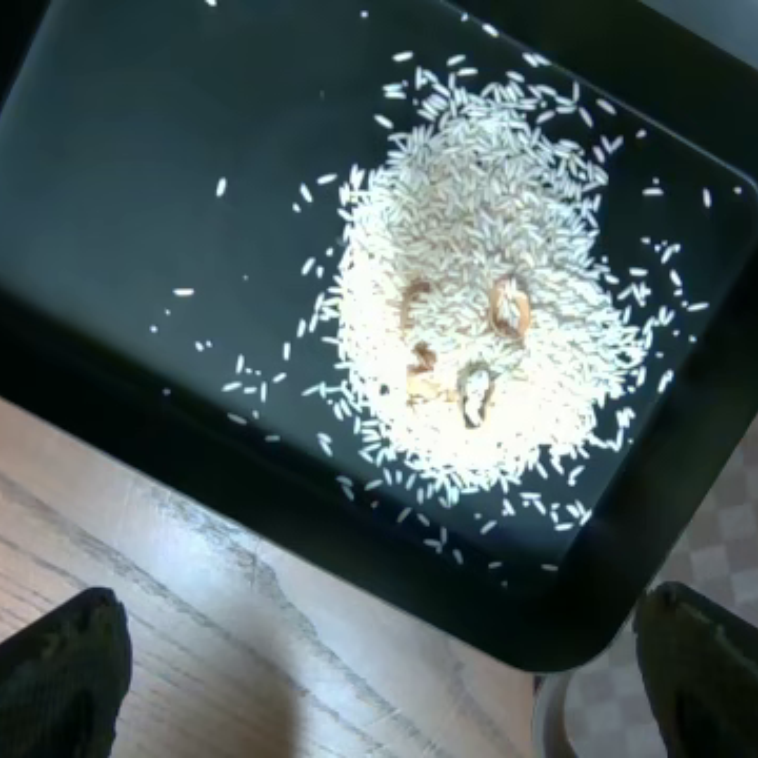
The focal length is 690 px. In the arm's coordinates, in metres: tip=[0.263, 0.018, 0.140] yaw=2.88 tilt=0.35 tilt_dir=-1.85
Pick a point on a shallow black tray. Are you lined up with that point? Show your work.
Shallow black tray: pixel (5, 255)
Going straight down, the gripper lands at: (372, 430)
Gap right in the picture ~ -0.130 m
Gap up in the picture ~ 0.060 m
Picture right, in the arm's axes = (cos(yaw), sin(yaw)) = (cos(2.88), sin(2.88)) = (-0.966, 0.259)
Picture up, in the arm's axes = (-sin(yaw), cos(yaw)) = (-0.259, -0.966)
Move = gap right * picture right + gap up * picture up = -0.130 * (-0.966, 0.259) + 0.060 * (-0.259, -0.966) = (0.110, -0.092) m
New position = tip + move = (0.263, 0.018) + (0.110, -0.092) = (0.373, -0.074) m
Distance to move = sqrt(0.110**2 + (-0.092)**2) = 0.143 m
Lined up (within 0.02 m)? 0.143 >= 0.02, so no
